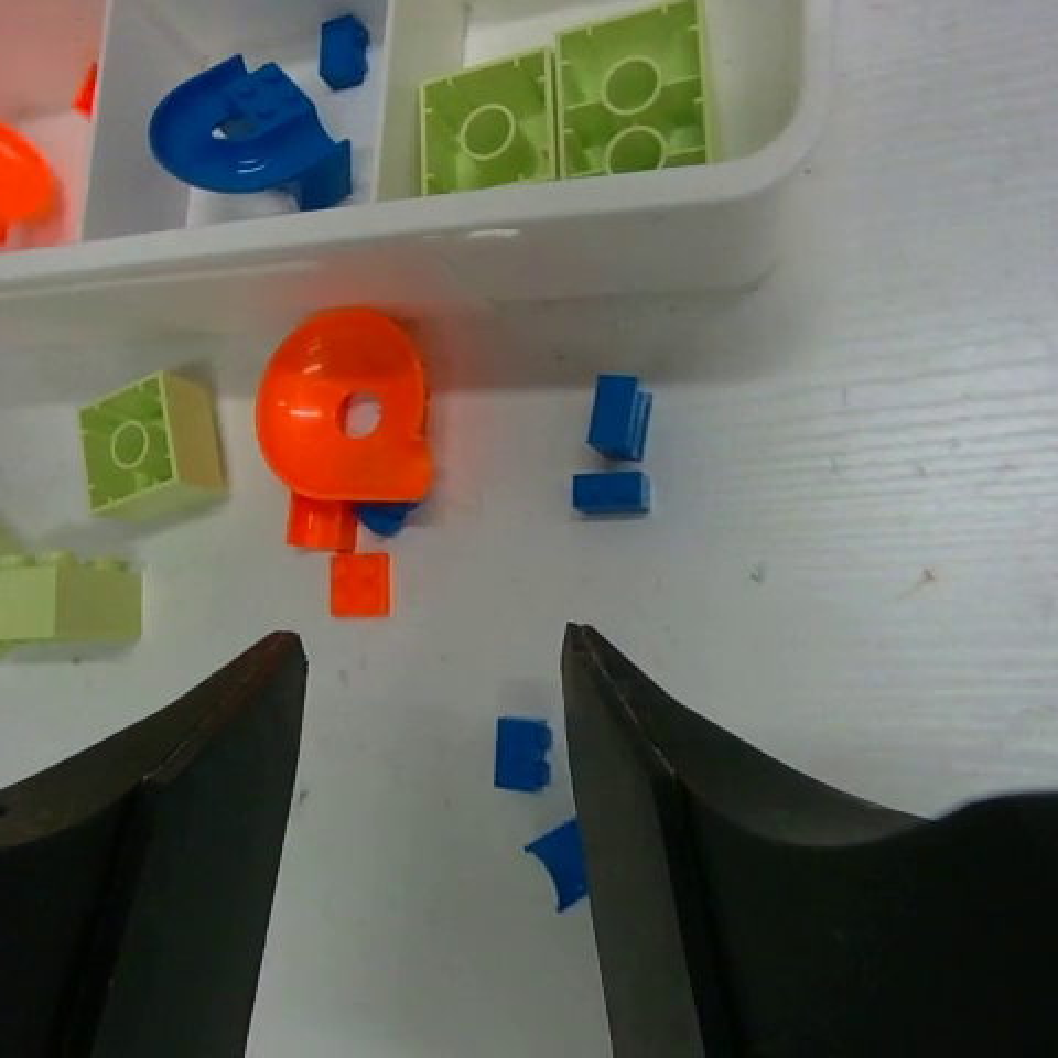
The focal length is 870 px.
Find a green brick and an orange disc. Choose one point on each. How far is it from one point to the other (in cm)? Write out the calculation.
Green brick: at (146, 435), depth ~ 23.1 cm
Orange disc: at (349, 353), depth ~ 21.6 cm
Offset across the image ~ 5.9 cm
Depth offset = 23.1 - 21.6 = 1.5 cm
Distance = sqrt(offset across the image**2 + depth offset**2) = sqrt(5.9**2 + 1.5**2) = 6.1 cm
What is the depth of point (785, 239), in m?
0.188
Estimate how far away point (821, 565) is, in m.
0.183
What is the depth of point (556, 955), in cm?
19.6
